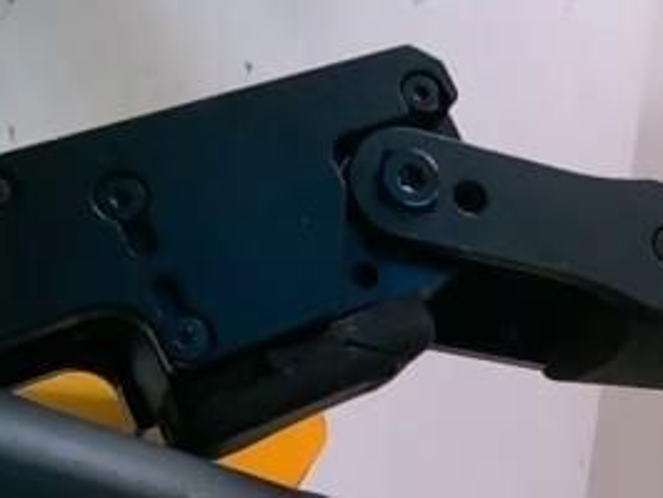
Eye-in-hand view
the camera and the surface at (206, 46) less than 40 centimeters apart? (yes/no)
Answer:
Yes.
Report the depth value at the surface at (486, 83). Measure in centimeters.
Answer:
It's 47.9 centimeters away.
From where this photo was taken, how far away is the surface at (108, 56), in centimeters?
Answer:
Its depth is about 24.6 centimeters.
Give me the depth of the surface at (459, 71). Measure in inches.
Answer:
Maybe 17.6 inches.
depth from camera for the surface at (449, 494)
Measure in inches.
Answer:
Approximately 18.0 inches.
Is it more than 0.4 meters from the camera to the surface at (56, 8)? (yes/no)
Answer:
No.
